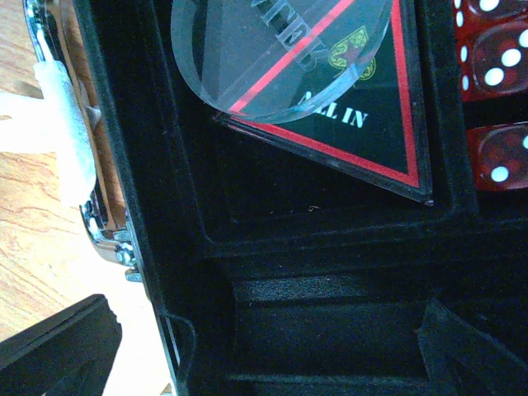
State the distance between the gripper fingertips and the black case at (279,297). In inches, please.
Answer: 0.9 inches
